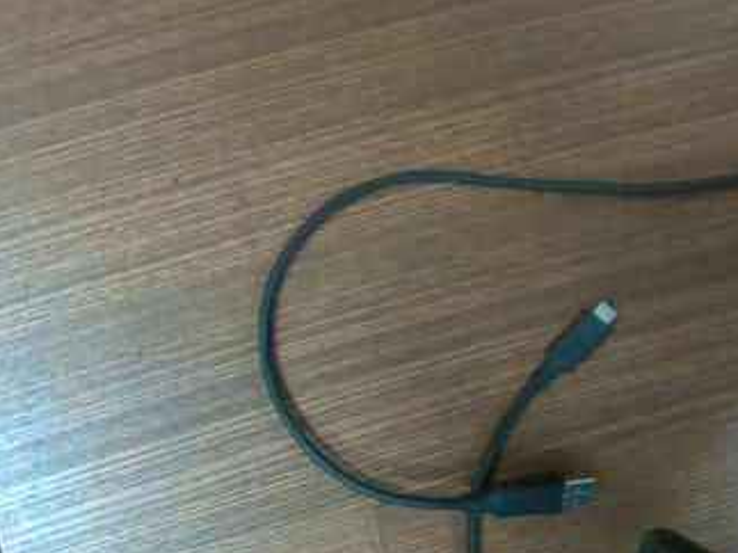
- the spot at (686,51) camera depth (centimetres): 31.5
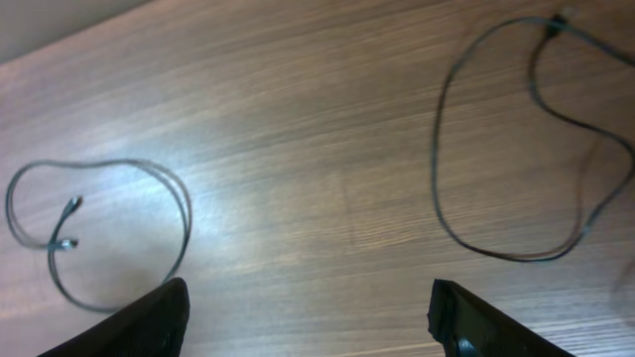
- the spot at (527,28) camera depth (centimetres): 34.4
